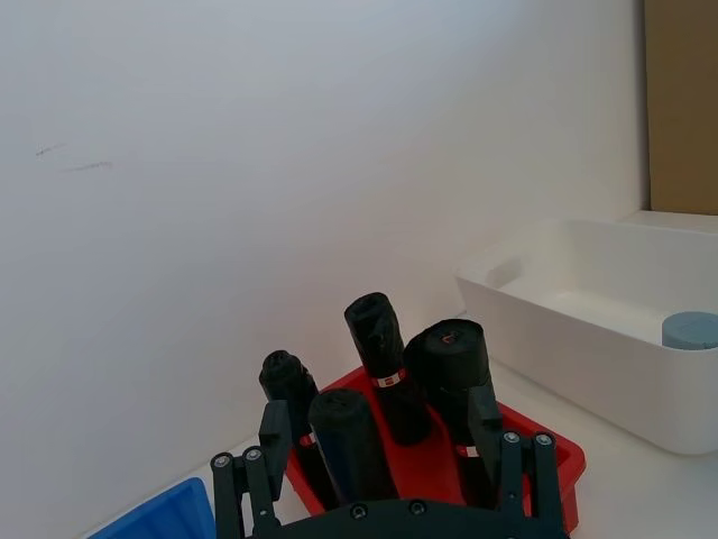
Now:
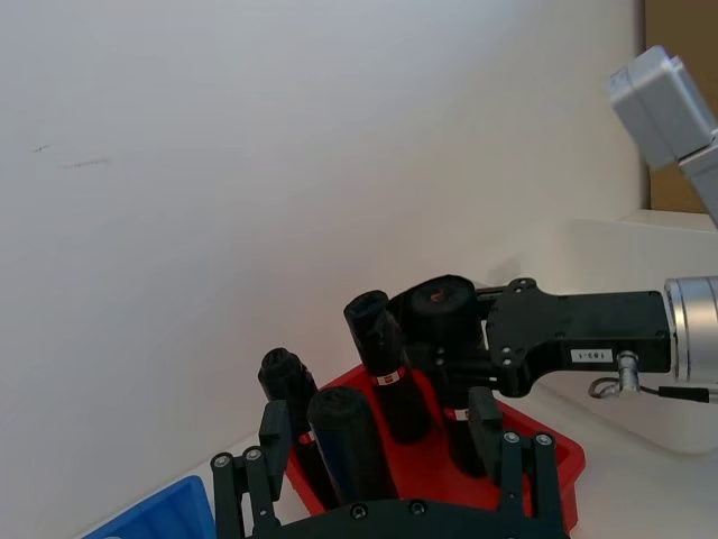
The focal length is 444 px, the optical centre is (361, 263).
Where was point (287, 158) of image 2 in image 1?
[288, 161]
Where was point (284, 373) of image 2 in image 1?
[285, 375]
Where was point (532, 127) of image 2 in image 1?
[532, 129]
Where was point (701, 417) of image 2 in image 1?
[700, 418]
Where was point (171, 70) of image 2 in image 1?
[171, 73]
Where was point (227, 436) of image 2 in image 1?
[229, 439]
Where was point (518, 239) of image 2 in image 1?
[518, 241]
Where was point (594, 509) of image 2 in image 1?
[593, 510]
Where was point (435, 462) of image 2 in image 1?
[436, 463]
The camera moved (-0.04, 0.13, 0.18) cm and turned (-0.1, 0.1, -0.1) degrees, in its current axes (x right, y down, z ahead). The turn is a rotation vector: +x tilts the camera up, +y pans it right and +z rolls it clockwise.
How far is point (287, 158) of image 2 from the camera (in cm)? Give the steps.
In image 1: (288, 161)
Lens distortion: small
With the camera's turn undone = (288, 161) rotated by (0.1, -0.1, 0.1) degrees = (287, 160)
Disparity in y = 160 - 158 = 2 px, too small to triangulate
Depth ≈ 50.1 cm
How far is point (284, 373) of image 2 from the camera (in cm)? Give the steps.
In image 1: (285, 375)
Lens distortion: small
With the camera's turn undone = (285, 375) rotated by (0.1, -0.1, 0.1) degrees = (284, 374)
Disparity in y = 374 - 373 = 1 px, too small to triangulate
Depth ≈ 35.4 cm
